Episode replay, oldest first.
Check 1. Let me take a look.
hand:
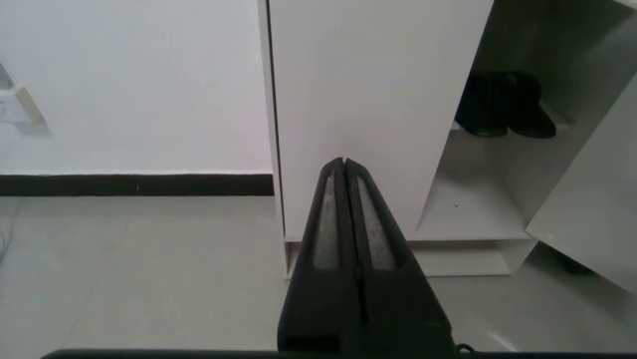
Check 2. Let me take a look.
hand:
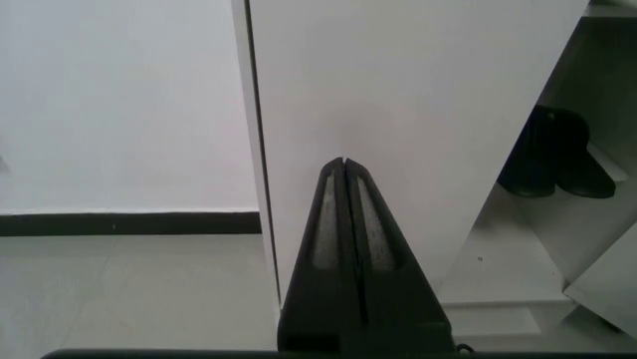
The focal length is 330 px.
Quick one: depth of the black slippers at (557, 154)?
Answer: 440mm
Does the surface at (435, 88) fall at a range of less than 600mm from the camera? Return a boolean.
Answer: True
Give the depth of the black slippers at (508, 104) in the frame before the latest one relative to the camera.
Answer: 551mm
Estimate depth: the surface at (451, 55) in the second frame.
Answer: 245mm
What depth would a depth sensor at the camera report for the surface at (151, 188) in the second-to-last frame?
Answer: 846mm
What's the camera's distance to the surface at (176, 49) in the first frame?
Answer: 633mm
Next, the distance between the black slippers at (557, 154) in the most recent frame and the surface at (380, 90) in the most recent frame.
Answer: 331mm
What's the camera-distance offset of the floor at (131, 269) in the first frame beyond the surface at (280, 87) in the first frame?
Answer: 324mm
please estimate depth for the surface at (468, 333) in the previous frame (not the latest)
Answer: 631mm
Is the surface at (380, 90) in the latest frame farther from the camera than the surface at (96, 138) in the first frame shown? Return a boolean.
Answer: False
